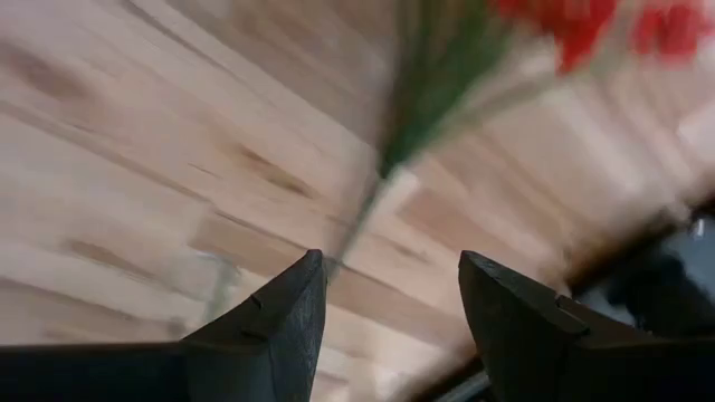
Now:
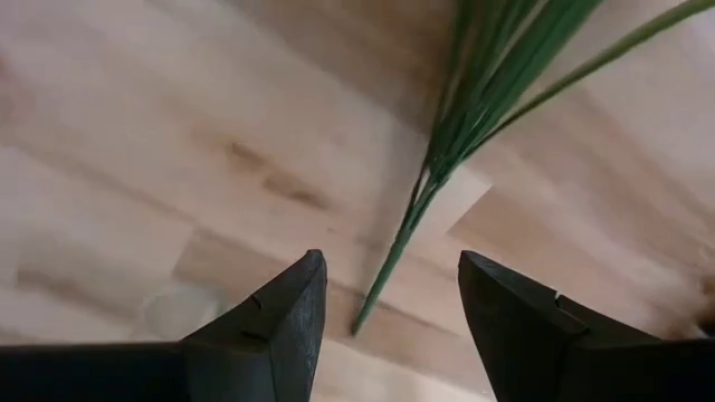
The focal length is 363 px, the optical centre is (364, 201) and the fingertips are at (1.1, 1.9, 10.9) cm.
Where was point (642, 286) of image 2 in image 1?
[530, 257]
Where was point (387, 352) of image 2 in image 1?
[346, 304]
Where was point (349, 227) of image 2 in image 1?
[323, 208]
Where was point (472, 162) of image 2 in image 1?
[410, 168]
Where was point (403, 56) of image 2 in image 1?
[359, 95]
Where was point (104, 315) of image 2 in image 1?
[136, 276]
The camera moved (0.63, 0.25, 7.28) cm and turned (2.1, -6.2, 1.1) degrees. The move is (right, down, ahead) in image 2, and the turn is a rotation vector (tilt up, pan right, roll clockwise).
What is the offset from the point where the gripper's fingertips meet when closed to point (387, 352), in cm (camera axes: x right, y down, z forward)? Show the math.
Match in image 1: (346, 304)
Lens distortion: small
Without the rotation = (346, 304) rotated by (-2.1, 6.2, -1.1) degrees = (387, 319)
Shift in y = 319 - 352 = -33 px
Pixels from centre = 319 - 201 = 118 px
Depth = (focal length * move down - pixels from centre * move ahead) / shift = (363 * 0.25 - 118 * 7.28) / (-33) = (90.75 - 859.04) / (-33) = -768.29 / (-33) = 23.3 cm
Right of the camera = (x - centre x) * depth / focal length = (387 - 364) * 23.3 / 363 = 1.5 cm
Down from the camera = (y - centre y) * depth / focal length = (352 - 201) * 23.3 / 363 = 9.7 cm
Offset = (right, down, depth) - fingertips = (1.5, 9.7, 23.3) - (1.1, 1.9, 10.9) = (0.4, 7.8, 12.4) cm
Between the fingers? no
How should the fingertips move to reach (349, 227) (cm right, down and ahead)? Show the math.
Match in image 1: (323, 208)
Lens distortion: small
Without the rotation = (323, 208) rotated by (-2.1, 6.2, -1.1) degrees = (363, 222)
Shift in x = 363 - 349 = 14 px
Pixels from centre = 363 - 364 = -1 px
Depth = (focal length * move right - pixels from centre * move ahead) / shift = (363 * 0.63 - (-1) * 7.28) / 14 = (228.69 - (-7.28)) / 14 = 235.97 / 14 = 16.9 cm
Right of the camera = (x - centre x) * depth / focal length = (349 - 364) * 16.9 / 363 = -0.7 cm
Down from the camera = (y - centre y) * depth / focal length = (227 - 201) * 16.9 / 363 = 1.2 cm
Offset = (right, down, depth) - fingertips = (-0.7, 1.2, 16.9) - (1.1, 1.9, 10.9) = (-1.8, -0.7, 6.0) cm
Between the fingers? no
